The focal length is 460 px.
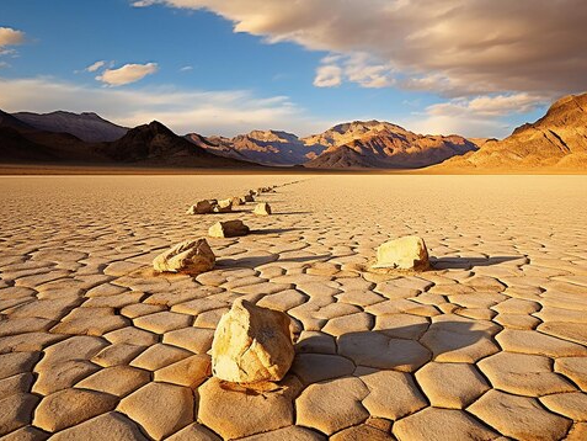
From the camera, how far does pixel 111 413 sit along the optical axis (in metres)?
1.35

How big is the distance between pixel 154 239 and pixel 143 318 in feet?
8.07

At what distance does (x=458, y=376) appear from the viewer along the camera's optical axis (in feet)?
5.13

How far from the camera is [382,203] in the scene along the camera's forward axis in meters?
9.21

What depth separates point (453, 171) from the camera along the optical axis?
53.5 meters

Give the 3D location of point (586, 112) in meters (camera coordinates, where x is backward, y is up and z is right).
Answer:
(-57.66, 13.69, 37.25)

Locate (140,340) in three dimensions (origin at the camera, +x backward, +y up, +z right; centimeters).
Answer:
(-190, -49, -62)

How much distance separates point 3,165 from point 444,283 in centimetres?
4303

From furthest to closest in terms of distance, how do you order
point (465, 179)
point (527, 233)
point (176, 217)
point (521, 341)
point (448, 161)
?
point (448, 161) > point (465, 179) > point (176, 217) > point (527, 233) > point (521, 341)

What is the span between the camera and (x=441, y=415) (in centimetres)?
132

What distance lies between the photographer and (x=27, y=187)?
13.9 m

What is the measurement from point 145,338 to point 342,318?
87 cm

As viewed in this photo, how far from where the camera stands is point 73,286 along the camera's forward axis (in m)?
2.73

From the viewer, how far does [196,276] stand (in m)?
2.93

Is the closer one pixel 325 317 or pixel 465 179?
pixel 325 317

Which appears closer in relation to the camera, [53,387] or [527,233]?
[53,387]

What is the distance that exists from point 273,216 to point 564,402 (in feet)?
17.9

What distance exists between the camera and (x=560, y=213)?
711cm

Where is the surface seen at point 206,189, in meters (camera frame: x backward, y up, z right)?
(-15.24, 1.04, -2.88)

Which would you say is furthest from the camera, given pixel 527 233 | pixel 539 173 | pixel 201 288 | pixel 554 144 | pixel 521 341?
pixel 554 144

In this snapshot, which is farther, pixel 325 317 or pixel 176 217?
pixel 176 217

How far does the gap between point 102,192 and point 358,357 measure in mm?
11874

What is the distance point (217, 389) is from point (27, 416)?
54 cm
